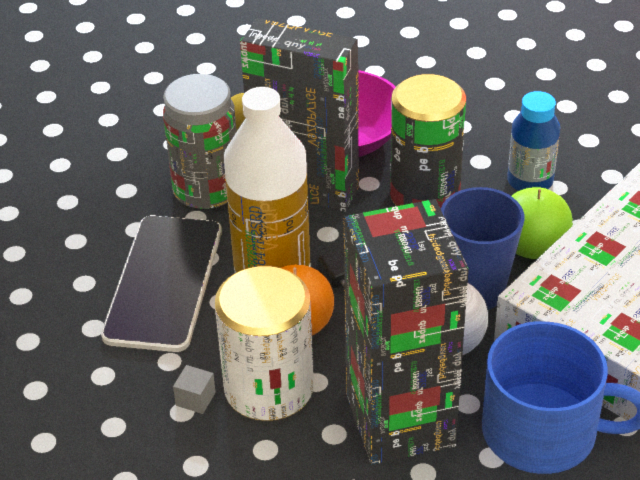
Q: What's the camera depth reading for point column 604, row 50?
A: roughly 1.47 meters
Q: How far from the camera would you say the block near column 194, row 389 is?
A: roughly 1.11 meters
Q: From this vantage point, how far off is the mug near column 548, row 381?
A: roughly 1.13 meters
Q: What is the depth value of the box near column 312, row 100?
A: roughly 1.22 meters
Q: Given 0.5 meters, is the cup near column 485, row 225 nearer the camera than that? Answer yes or no.
A: no
